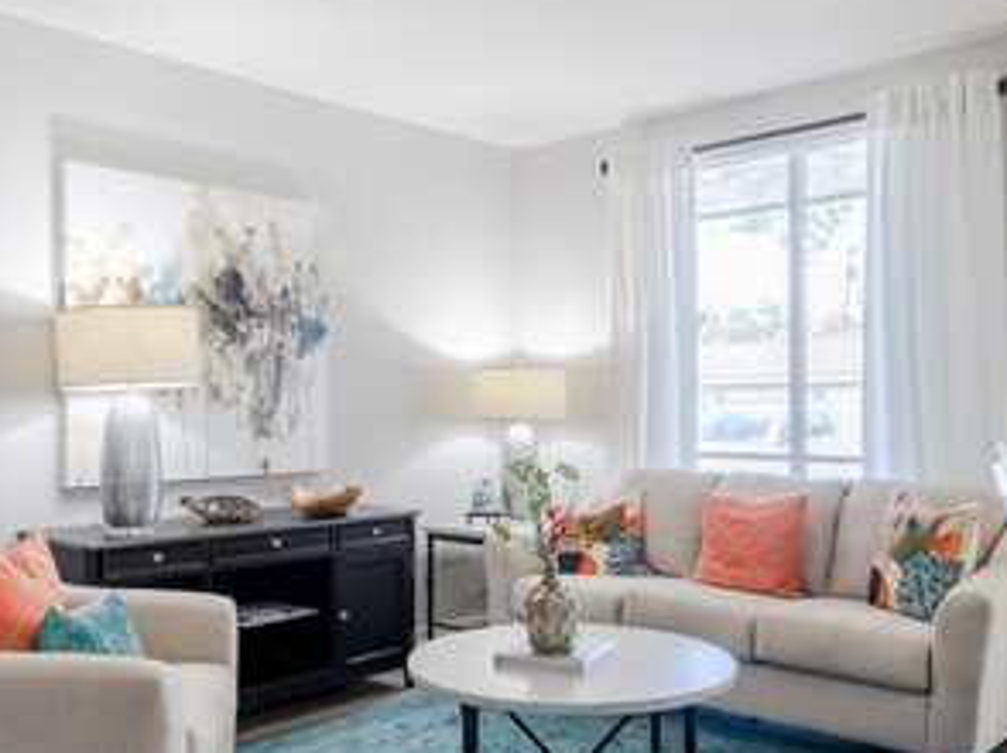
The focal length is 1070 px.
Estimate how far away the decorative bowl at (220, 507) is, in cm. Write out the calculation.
Edge pixels: (182, 507), (262, 507)
Real span ≈ 30.4 cm
Apparent span = 262 − 182 = 80 px
Depth = focal length × real span / apparent span = 1070 × 30.4 / 80 = 406.6 cm
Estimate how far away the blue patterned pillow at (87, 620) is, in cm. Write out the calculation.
Edge pixels: (34, 639), (141, 639)
Real span ≈ 25.5 cm
Apparent span = 141 − 34 = 107 px
Depth = focal length × real span / apparent span = 1070 × 25.5 / 107 = 255.0 cm
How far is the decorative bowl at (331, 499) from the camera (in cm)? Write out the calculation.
Edge pixels: (290, 501), (363, 494)
Real span ≈ 29.8 cm
Apparent span = √((363 − 290)² + (501 − 494)²) = 73 px
Depth = focal length × real span / apparent span = 1070 × 29.8 / 73 = 436.8 cm
